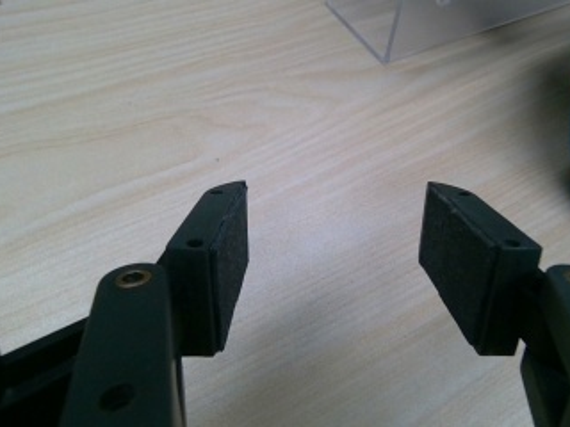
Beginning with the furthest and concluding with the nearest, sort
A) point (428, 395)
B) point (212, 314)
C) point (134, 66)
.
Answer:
point (134, 66) → point (428, 395) → point (212, 314)

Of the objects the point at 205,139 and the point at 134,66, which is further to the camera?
the point at 134,66

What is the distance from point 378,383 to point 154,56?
185mm

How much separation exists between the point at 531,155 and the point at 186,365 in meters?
0.170

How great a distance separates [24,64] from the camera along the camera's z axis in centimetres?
19.7

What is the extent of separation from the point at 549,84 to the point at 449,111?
2.57 inches

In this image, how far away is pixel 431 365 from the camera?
0.402 feet

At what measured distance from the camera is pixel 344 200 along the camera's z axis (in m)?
0.157

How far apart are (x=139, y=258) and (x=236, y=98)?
8.8 cm

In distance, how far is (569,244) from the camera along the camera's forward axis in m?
0.147

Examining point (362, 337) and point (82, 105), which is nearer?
point (362, 337)

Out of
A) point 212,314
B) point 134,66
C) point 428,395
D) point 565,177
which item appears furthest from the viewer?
point 134,66

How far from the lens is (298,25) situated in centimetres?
21.9

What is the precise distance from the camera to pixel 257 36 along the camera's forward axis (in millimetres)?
213

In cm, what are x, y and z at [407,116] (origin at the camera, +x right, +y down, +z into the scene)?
(5.9, -4.7, 18.3)

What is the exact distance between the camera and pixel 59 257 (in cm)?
14.3

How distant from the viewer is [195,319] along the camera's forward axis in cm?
7.9

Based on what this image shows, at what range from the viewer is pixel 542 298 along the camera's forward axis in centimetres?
6.8

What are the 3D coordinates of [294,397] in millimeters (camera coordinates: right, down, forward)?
(3, 57, 118)

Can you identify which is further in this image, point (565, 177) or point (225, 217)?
point (565, 177)

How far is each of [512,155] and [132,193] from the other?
0.546 feet

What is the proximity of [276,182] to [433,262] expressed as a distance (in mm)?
79

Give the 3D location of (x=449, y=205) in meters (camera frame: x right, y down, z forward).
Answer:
(0.039, -0.002, 0.089)
